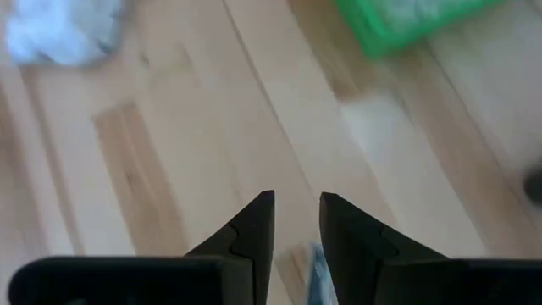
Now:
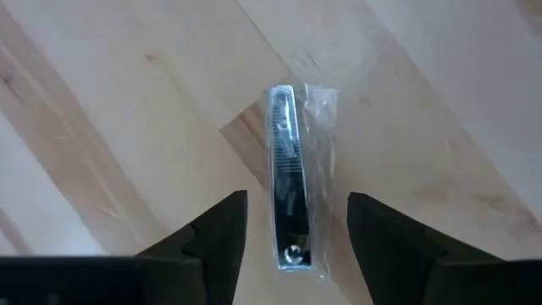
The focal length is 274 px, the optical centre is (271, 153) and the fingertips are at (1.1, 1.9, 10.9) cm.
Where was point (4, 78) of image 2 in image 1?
[128, 175]
